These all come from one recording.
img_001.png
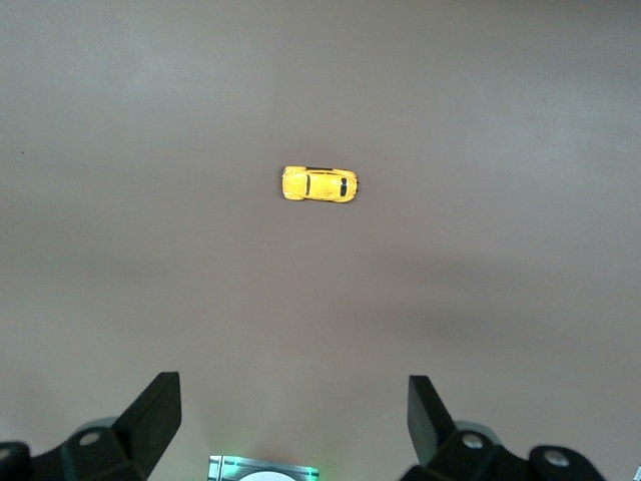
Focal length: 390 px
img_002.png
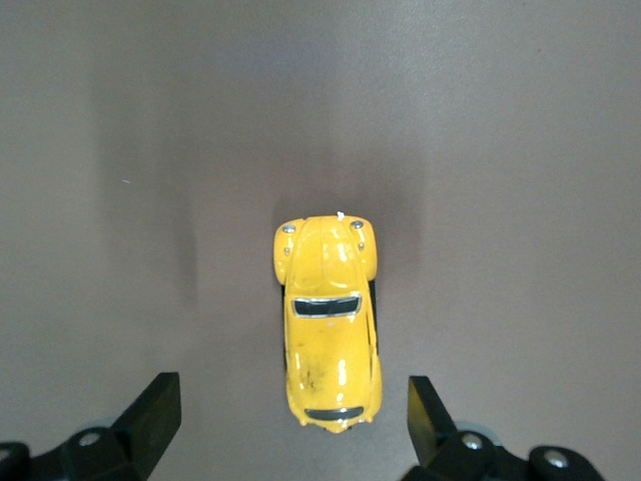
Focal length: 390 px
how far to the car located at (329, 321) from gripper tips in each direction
To get to the car located at (329, 321): 0.5 inches to the right, 1.1 inches up and 0.2 inches back.
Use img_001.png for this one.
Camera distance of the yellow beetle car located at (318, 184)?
Roughly 21.1 inches.
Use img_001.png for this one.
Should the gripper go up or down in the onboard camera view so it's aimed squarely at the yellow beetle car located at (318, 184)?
That's a move up.
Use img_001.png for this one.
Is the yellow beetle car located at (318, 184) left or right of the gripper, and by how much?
0.3 inches to the right or so.
